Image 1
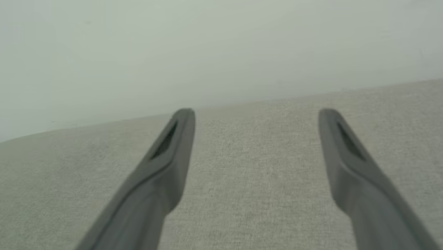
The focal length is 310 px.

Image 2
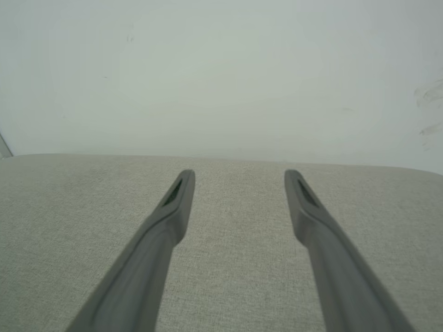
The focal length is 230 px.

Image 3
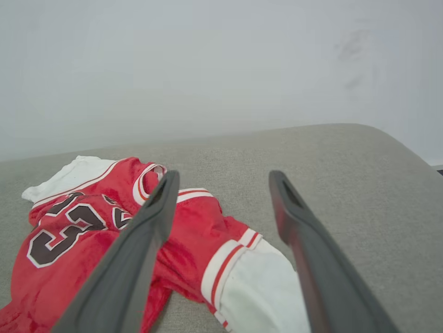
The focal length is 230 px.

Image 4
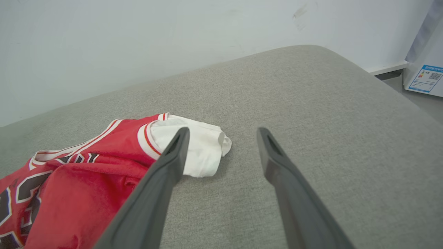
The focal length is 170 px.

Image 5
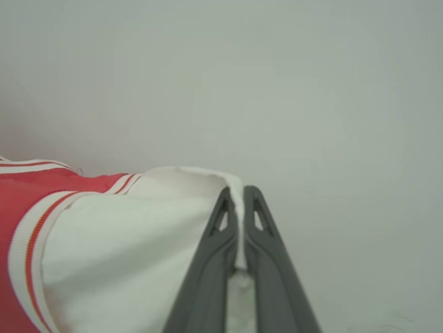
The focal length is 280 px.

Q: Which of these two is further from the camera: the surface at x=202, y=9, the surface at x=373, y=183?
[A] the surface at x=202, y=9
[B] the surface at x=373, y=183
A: B
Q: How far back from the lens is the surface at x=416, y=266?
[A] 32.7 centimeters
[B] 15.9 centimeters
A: A
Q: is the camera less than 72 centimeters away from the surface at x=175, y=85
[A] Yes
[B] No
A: A
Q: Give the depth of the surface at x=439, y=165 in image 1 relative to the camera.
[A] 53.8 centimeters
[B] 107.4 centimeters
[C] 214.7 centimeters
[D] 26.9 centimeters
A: D
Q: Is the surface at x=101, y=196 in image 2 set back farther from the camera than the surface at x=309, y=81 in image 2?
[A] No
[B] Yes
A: A
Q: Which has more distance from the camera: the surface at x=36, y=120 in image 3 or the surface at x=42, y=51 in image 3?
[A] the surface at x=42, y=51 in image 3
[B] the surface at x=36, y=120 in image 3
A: B
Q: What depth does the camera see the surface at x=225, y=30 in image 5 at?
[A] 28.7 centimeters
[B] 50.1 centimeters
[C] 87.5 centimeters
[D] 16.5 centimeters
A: A
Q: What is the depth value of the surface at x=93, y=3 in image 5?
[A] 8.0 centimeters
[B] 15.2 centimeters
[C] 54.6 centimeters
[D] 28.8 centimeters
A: D
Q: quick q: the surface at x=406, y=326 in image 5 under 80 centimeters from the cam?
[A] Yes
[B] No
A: A
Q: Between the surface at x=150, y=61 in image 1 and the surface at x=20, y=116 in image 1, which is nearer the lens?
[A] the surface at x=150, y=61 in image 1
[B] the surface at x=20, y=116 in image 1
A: A
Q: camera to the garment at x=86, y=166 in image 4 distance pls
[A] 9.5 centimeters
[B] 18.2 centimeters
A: B
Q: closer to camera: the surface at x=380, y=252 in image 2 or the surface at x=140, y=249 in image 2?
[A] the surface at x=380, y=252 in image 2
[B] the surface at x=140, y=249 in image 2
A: B
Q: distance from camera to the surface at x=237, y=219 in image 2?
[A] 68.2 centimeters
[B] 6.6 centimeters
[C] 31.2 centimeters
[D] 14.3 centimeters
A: C
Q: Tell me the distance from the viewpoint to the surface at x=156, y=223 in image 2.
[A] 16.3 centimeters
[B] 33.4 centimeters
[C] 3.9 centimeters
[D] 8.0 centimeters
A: D
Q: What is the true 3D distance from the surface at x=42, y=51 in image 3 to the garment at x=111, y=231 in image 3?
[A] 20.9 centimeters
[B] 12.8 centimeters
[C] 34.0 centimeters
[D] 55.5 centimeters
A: D
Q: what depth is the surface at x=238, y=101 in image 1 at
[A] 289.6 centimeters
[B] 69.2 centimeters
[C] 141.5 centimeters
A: B
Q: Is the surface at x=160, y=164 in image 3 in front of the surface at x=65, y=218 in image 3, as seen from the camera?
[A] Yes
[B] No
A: B
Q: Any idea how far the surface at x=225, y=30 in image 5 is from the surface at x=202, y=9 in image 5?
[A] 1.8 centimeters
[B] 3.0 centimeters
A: B
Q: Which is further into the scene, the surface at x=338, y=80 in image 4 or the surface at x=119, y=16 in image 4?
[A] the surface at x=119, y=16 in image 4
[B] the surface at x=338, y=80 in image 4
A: A
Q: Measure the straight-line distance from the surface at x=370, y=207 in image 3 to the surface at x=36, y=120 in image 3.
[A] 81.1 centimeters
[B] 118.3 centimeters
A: A
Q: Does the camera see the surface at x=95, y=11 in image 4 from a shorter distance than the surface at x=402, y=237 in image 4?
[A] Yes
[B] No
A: B
